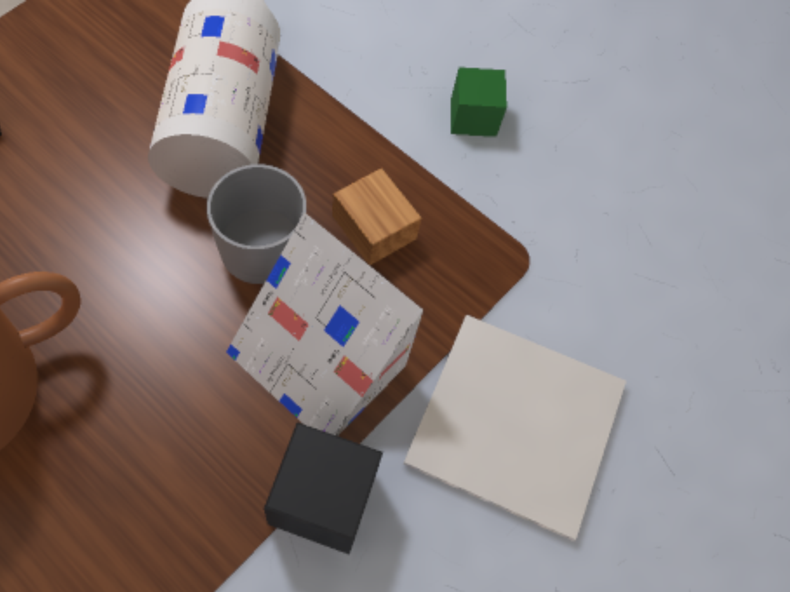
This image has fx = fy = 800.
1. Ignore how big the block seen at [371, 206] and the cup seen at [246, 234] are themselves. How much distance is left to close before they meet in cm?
2.3 centimeters.
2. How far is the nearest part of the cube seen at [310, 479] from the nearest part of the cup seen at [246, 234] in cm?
10.2 centimeters.
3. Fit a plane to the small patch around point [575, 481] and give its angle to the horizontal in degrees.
0°.
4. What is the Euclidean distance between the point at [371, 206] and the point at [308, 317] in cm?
9.2 centimeters.
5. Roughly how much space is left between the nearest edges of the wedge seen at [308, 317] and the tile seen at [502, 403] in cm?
2.1 centimeters.
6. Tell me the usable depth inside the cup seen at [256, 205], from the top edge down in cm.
4.3 centimeters.
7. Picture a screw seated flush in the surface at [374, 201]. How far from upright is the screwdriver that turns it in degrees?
0°.
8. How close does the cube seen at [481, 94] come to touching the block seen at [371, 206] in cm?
7.1 centimeters.
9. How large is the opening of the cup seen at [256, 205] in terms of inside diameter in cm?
5.4 centimeters.
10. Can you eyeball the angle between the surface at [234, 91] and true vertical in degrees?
60°.
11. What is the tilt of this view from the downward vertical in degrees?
27°.
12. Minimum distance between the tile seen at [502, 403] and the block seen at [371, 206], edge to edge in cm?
6.1 centimeters.
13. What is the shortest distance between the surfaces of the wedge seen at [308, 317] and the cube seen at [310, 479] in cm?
0.6 centimeters.
